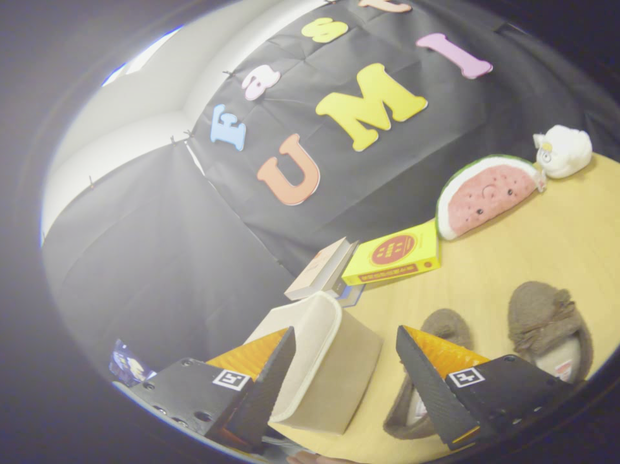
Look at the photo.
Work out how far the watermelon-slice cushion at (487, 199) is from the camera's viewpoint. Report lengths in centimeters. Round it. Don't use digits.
thirty-two centimetres

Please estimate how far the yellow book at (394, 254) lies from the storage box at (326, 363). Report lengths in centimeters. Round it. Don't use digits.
thirty-six centimetres

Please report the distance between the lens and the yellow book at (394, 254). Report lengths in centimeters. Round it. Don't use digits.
forty-nine centimetres

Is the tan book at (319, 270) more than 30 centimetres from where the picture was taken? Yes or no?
yes

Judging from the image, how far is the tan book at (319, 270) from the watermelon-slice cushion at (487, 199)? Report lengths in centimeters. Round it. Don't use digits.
fifty centimetres

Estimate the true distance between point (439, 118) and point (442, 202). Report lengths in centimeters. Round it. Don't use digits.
forty-two centimetres

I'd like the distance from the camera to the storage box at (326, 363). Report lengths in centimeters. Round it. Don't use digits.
twenty-one centimetres

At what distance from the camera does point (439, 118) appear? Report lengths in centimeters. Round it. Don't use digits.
fifty-two centimetres

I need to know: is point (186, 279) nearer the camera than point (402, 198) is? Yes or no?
no

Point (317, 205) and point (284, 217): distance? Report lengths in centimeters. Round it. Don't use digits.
twenty-two centimetres

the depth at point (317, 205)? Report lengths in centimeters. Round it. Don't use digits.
ninety-six centimetres

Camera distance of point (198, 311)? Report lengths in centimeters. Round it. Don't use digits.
eighty-eight centimetres

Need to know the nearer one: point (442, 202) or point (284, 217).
point (442, 202)

